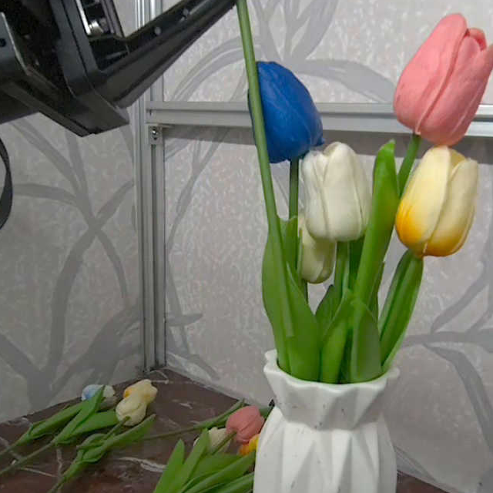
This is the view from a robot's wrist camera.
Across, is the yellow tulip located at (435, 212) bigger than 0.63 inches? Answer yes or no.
yes
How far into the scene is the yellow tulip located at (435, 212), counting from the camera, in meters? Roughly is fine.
Roughly 0.23 meters from the viewpoint.
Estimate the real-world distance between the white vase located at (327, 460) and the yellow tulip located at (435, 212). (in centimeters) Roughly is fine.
They're about 13 centimeters apart.
